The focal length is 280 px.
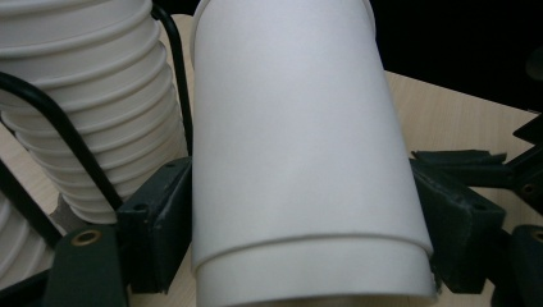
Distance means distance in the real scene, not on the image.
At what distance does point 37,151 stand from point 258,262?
0.142m

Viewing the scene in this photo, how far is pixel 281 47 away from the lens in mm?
74

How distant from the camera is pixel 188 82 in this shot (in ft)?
1.097

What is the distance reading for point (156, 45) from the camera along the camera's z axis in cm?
14.3

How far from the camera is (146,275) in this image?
6.9cm

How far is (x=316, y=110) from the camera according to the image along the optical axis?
0.222 ft

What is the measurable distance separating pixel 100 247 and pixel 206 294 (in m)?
0.026

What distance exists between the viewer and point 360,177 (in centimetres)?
6.3

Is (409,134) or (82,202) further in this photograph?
(409,134)

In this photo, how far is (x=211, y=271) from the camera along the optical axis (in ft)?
0.209

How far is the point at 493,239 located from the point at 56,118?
153 mm

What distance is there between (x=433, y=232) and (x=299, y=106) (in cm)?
5.0

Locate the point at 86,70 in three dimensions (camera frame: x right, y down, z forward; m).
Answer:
(-0.076, -0.034, 0.114)

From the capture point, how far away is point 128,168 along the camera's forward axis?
15.3 centimetres

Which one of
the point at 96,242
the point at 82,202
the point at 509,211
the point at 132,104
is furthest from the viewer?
the point at 509,211

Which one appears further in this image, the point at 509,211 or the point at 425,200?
the point at 509,211

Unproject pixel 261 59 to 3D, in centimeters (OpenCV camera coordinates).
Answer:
(-0.3, -2.5, 7.3)

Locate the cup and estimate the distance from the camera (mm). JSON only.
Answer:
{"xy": [301, 147], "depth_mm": 64}
